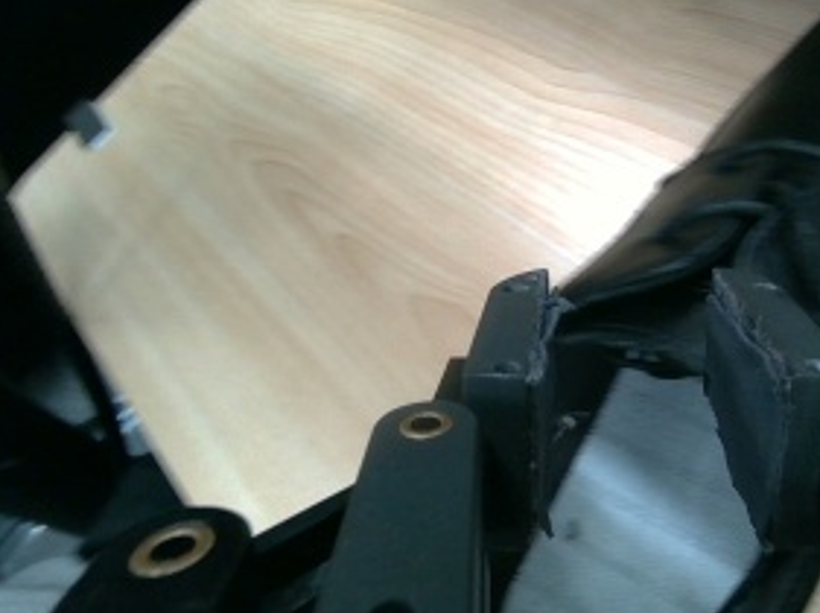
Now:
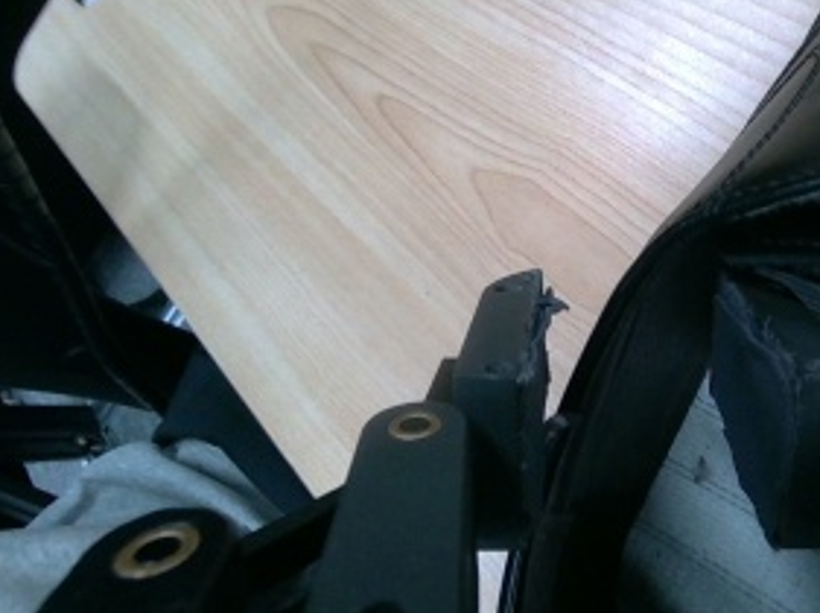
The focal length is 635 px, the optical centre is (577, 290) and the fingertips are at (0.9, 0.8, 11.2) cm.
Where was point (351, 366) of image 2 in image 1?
[291, 462]
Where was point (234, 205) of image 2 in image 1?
[200, 321]
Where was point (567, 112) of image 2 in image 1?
[491, 253]
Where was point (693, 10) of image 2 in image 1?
[589, 180]
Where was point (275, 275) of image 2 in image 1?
[229, 382]
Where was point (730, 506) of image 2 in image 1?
[595, 560]
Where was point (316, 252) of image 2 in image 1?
[270, 361]
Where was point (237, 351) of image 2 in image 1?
[185, 449]
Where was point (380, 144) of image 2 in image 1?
[337, 273]
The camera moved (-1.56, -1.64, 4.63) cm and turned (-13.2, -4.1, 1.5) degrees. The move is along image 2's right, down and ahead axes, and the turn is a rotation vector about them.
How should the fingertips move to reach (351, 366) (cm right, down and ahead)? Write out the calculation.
Match in image 1: (291, 462)
Lens distortion: small
With the camera's turn undone = (291, 462) rotated by (13.2, 4.1, -1.5) degrees = (355, 315)
Parallax in y = 315 − 366 = -51 px
Pixels from centre = 315 − 290 = 25 px
Depth = (focal length × move down − pixels from centre × move ahead) ÷ parallax = (635 × (-1.64) − 25 × 4.63) ÷ (-51) = (-1041.4 − 115.75) ÷ (-51) = -1157.15 ÷ (-51) = 22.7 cm
Right of the camera = (x − centre x) × depth ÷ focal length = (351 − 577) × 22.7 ÷ 635 = -8.1 cm
Down from the camera = (y − centre y) × depth ÷ focal length = (366 − 290) × 22.7 ÷ 635 = 2.7 cm
From the fingertips = (right, down, depth) − fingertips = (-8.1, 2.7, 22.7) − (0.9, 0.8, 11.2) = (-9.0, 1.9, 11.5) cm
Between the fingers? no
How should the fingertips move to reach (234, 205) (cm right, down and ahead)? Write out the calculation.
Match in image 1: (200, 321)
Lens distortion: small, but the shift is too small to rely on once the turn is undone
Depth ≈ 27.3 cm
Right of the camera = (x − centre x) × depth ÷ focal length = (234 − 577) × 27.3 ÷ 635 = -14.7 cm
Down from the camera = (y − centre y) × depth ÷ focal length = (205 − 290) × 27.3 ÷ 635 = -3.7 cm
From the fingertips = (right, down, depth) − fingertips = (-14.7, -3.7, 27.3) − (0.9, 0.8, 11.2) = (-15.6, -4.5, 16.1) cm
Between the fingers? no
